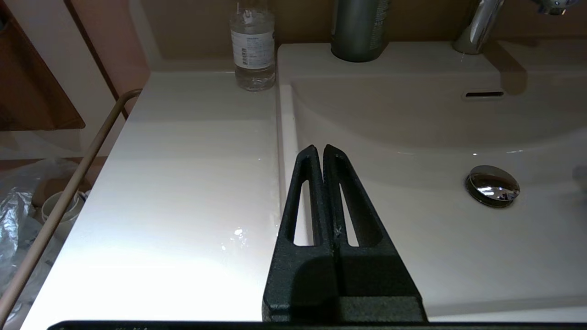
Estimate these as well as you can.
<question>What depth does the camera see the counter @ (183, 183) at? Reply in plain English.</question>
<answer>The camera is separated from the counter @ (183, 183) by 35.5 centimetres.</answer>
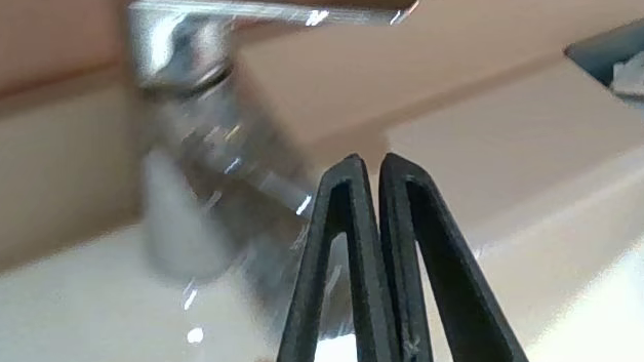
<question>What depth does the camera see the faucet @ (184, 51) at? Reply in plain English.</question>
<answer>The camera is separated from the faucet @ (184, 51) by 24.4 centimetres.</answer>
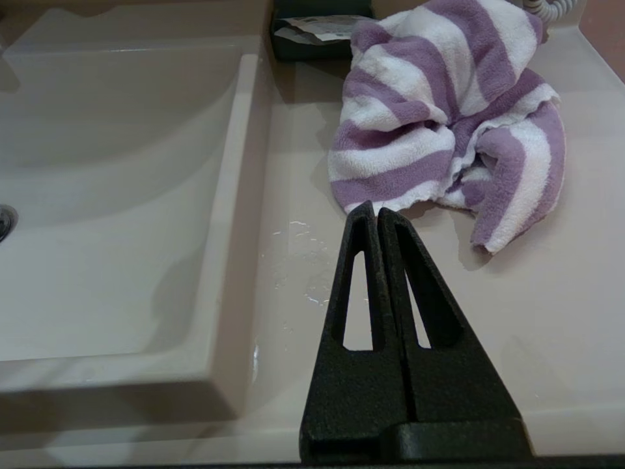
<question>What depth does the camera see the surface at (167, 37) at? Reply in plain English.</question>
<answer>The camera is separated from the surface at (167, 37) by 40.4 centimetres.</answer>
